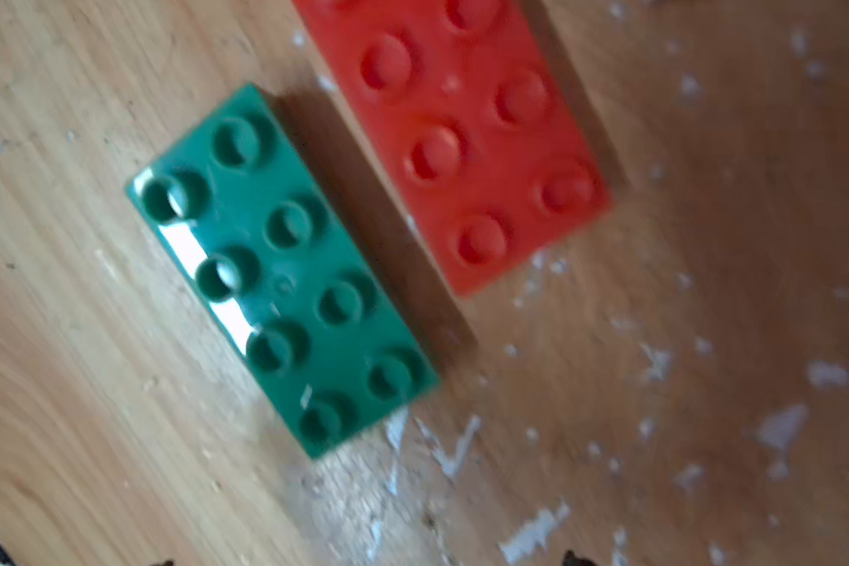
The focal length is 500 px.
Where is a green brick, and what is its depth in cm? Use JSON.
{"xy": [236, 210], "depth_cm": 9.5}
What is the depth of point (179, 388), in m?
0.124
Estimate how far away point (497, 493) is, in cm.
12.2
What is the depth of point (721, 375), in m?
0.112
